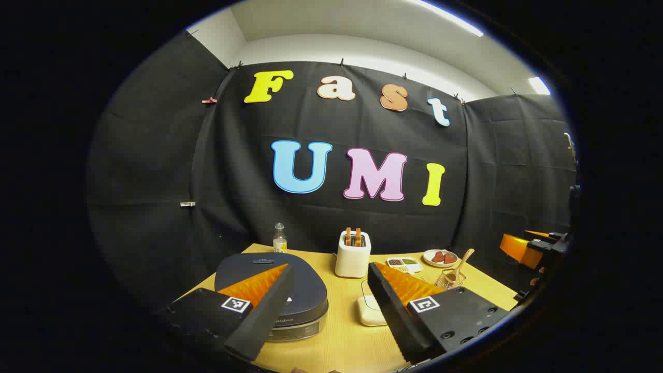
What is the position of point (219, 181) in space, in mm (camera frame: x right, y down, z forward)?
(-649, -57, 811)

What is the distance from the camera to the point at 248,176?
820 mm

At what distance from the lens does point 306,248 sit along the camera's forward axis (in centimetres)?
85.9

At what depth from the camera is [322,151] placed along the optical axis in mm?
865

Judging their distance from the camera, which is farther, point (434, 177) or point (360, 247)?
point (434, 177)

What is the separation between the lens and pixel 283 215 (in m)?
0.854

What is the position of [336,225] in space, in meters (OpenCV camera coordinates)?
(0.035, 0.217, 0.873)

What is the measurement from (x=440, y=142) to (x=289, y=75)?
113.1 cm

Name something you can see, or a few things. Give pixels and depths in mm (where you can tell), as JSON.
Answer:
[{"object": "small glass bottle", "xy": [279, 239]}, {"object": "wooden spoon", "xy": [463, 259]}, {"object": "white rice container", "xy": [369, 310], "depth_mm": 343}, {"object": "wooden table", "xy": [342, 337]}, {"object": "rice cooker", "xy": [307, 289]}, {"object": "toaster", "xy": [353, 254], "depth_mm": 560}]

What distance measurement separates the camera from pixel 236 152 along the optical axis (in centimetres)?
80.5

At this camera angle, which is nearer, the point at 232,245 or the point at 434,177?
the point at 232,245

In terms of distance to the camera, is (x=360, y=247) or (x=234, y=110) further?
(x=234, y=110)

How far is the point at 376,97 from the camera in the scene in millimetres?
866

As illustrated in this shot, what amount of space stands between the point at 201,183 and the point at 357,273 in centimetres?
98.4

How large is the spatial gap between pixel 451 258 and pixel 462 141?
0.934m

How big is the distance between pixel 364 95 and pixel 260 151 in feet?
2.421

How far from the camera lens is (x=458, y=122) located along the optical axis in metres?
0.897

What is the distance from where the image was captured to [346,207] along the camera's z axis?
87.6cm
